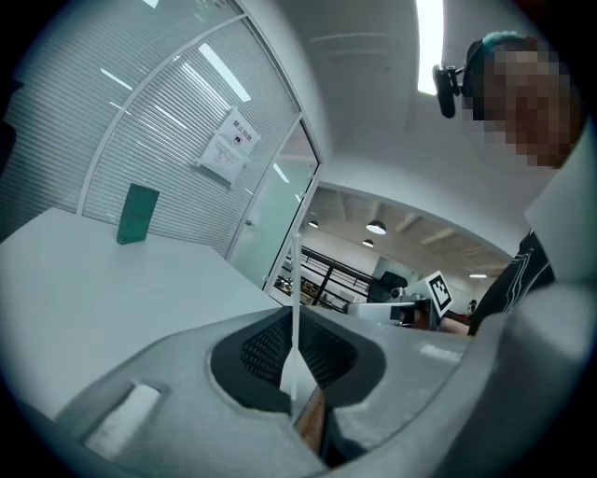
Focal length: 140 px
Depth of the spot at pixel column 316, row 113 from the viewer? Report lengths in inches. 57.5 in
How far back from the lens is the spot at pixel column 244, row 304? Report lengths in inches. 19.9 in
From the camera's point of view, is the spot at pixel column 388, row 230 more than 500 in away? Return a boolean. False
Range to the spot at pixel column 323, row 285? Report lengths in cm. 194.2 cm
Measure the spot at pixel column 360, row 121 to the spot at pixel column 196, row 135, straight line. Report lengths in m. 2.697 m
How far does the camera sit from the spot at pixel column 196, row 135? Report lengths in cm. 64.1 cm
